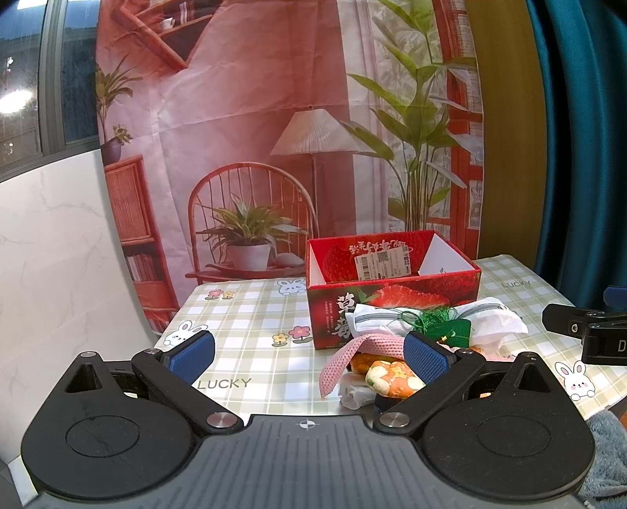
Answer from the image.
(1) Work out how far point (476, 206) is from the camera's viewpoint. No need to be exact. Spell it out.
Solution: Twenty-eight inches.
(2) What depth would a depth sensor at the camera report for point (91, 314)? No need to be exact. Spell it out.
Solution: Thirty-five inches.
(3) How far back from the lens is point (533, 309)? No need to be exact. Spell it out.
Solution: Eighteen inches.
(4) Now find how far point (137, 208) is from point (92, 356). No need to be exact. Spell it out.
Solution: Thirty-six inches.
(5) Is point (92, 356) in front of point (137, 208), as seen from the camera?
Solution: Yes.
